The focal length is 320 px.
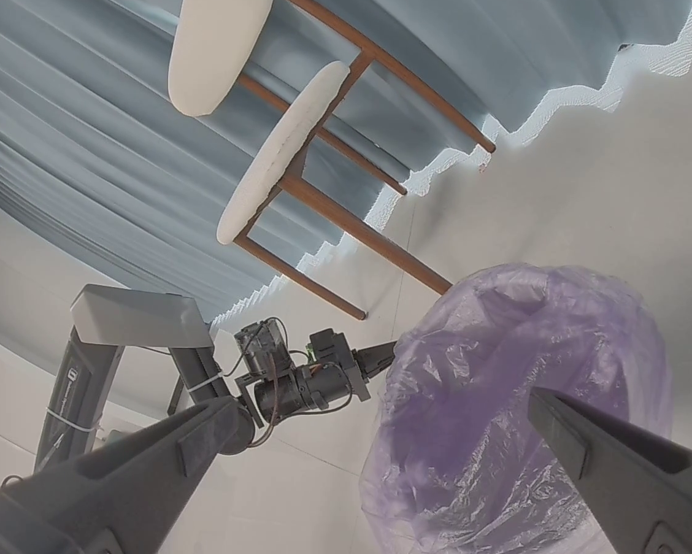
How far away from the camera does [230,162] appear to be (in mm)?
1001

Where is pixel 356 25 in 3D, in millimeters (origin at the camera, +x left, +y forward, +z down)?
(-7, 545, -520)

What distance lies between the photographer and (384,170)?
3.099 feet

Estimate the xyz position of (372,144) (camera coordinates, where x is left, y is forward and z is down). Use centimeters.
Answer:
(-7.2, 87.6, -38.4)

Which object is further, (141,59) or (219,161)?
(219,161)

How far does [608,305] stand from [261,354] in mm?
370

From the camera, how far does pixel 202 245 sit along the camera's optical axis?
1.617 metres

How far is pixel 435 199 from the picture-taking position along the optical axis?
0.844 m

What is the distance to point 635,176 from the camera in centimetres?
36.3

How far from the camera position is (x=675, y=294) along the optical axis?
27.2cm

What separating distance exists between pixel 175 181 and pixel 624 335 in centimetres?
141.6

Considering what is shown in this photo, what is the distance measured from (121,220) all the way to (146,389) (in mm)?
2407

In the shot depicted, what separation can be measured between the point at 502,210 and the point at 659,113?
0.362m

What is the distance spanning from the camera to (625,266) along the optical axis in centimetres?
34.5

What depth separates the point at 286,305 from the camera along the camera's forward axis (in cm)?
149.3

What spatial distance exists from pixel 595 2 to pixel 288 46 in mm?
697

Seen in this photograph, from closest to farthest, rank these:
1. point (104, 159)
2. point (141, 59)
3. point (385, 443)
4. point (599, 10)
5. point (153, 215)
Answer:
point (385, 443), point (599, 10), point (141, 59), point (104, 159), point (153, 215)

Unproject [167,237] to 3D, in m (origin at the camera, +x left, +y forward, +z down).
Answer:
(0.961, 1.604, -0.196)

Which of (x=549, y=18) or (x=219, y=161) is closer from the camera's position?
(x=549, y=18)

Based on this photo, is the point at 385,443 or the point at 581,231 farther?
the point at 581,231

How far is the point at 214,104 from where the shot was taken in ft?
2.400

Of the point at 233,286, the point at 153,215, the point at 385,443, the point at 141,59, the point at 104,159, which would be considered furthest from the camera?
the point at 233,286

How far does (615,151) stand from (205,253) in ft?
5.833
